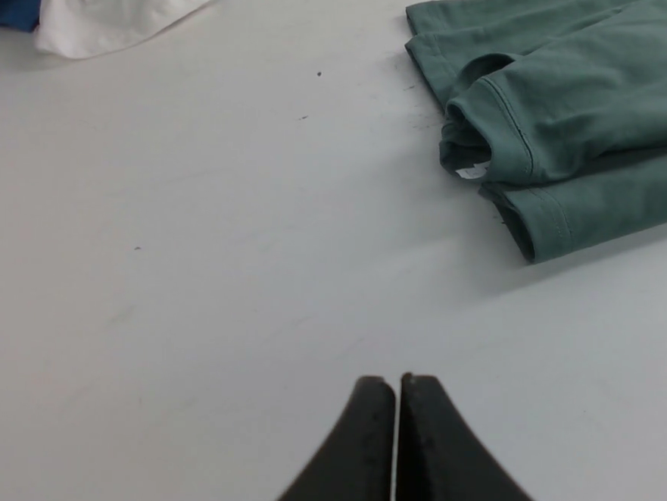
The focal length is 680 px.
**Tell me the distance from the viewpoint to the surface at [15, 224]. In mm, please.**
459mm.

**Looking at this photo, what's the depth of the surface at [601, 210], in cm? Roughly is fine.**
36cm.

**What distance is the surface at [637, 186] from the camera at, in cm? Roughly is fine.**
36cm.

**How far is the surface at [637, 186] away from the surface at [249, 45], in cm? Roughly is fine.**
31cm.

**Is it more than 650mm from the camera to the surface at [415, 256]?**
Nope.

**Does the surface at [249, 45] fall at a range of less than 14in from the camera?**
Nope.

